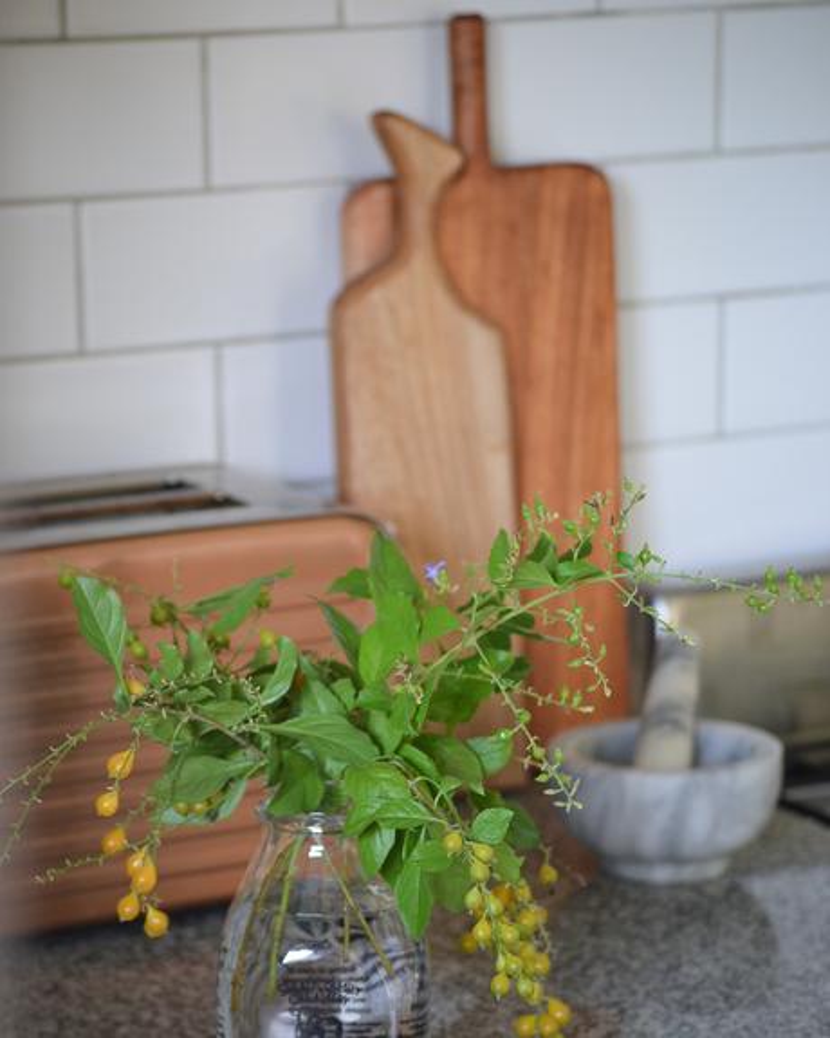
Measure longest side of the large wooden cutting board at pixel (538, 315).
0.48 meters.
is the clear glass vase at pixel (318, 945) over 0.05 meters wide
Answer yes or no.
Yes.
From where the camera stands, is the clear glass vase at pixel (318, 945) or the marble mortar at pixel (672, 800) closer?
The clear glass vase.
